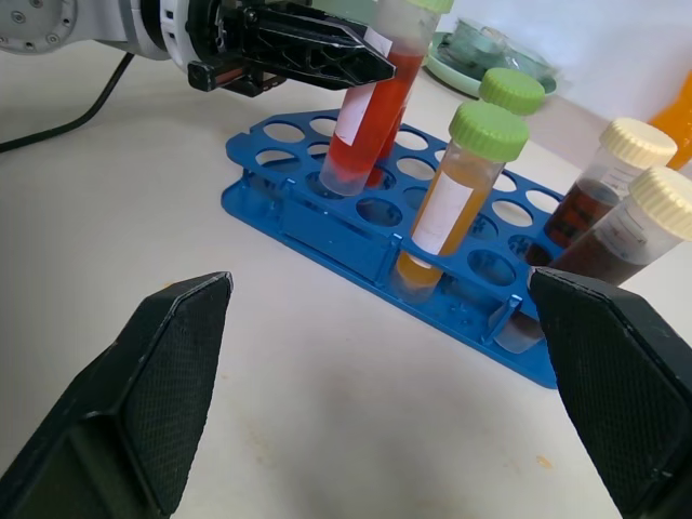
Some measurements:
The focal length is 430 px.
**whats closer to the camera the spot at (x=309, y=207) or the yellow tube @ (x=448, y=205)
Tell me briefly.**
The yellow tube @ (x=448, y=205) sits closer.

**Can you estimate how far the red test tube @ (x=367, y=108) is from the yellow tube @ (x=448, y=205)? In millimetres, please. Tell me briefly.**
Just about 62 mm.

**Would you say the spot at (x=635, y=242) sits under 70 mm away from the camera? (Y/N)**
N

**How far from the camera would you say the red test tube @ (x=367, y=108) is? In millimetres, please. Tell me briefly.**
I'd say 210 mm.

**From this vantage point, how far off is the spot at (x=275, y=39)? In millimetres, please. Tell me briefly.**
Roughly 192 mm from the viewpoint.

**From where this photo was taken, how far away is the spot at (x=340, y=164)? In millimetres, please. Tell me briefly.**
Maybe 237 mm.

